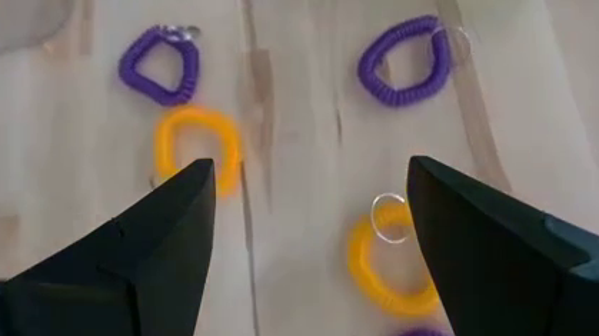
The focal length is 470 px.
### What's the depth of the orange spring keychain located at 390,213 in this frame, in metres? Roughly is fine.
0.23m from the camera.

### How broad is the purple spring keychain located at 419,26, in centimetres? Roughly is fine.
Around 5cm, I'd say.

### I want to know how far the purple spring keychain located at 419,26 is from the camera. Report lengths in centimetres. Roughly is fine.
It's 25cm away.

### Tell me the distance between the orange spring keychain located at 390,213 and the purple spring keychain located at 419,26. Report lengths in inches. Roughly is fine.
approx 4in

